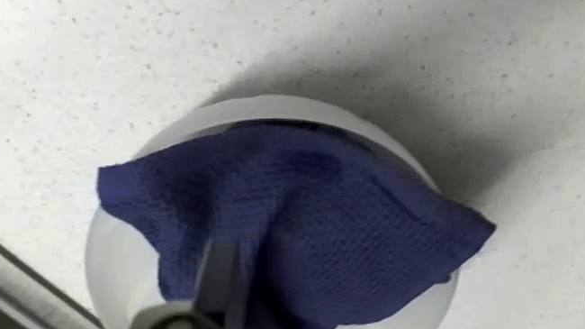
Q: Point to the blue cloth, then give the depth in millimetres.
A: (323,228), 348 mm
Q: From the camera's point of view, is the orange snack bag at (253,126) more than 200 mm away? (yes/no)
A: I can't spot any orange snack bag.
